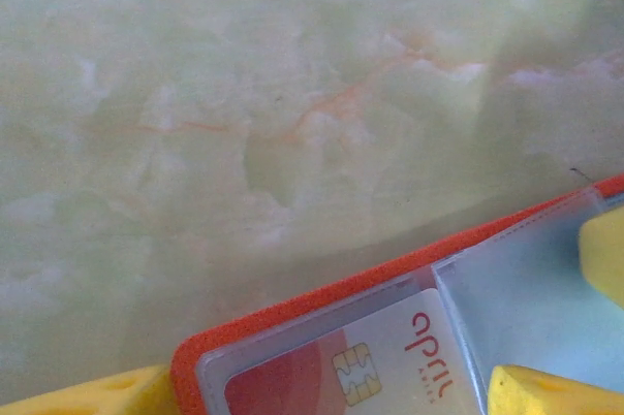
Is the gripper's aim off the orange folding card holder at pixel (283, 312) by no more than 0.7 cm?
No.
